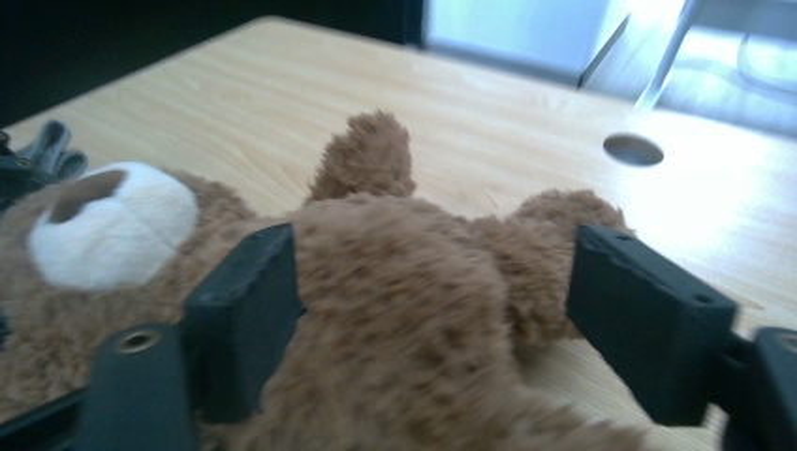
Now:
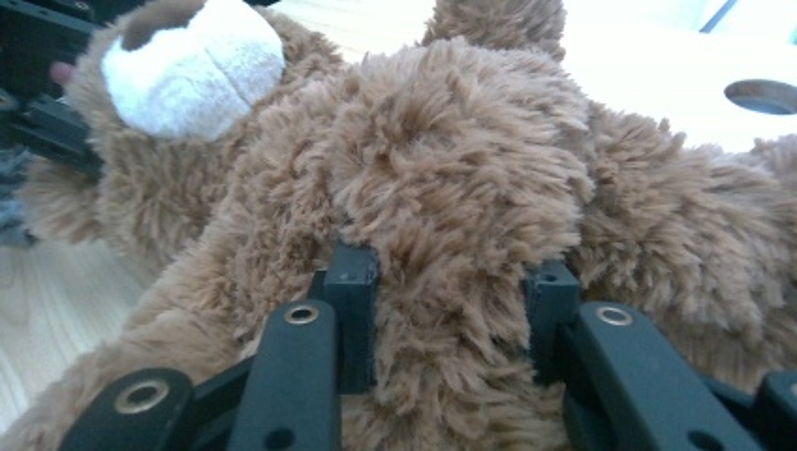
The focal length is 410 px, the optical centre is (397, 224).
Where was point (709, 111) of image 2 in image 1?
[591, 164]
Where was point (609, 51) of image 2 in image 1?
[518, 106]
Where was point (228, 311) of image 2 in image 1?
hidden
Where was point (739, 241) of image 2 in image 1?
hidden
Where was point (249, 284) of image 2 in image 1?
hidden
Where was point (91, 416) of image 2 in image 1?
on the gripper
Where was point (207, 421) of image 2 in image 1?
on the gripper
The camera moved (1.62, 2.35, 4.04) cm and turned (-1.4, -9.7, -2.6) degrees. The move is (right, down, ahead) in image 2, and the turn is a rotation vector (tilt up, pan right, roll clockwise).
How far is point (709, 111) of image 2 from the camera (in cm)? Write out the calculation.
Same point in image 1: (591, 164)
Lens distortion: small
Without the rotation = (591, 164) rotated by (1.4, 9.7, 2.6) degrees = (688, 158)
Shift in y = 158 - 111 = 47 px
Pixels from centre = 158 - 224 = -66 px
Depth = (focal length * move down - pixels from centre * move ahead) / shift = (410 * 2.35 - (-66) * 4.04) / 47 = (963.5 - (-266.64)) / 47 = 1230.14 / 47 = 26.2 cm
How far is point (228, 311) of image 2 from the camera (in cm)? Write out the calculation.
Same point in image 1: hidden, so can't triangulate
Depth by eye ~ 11.0 cm
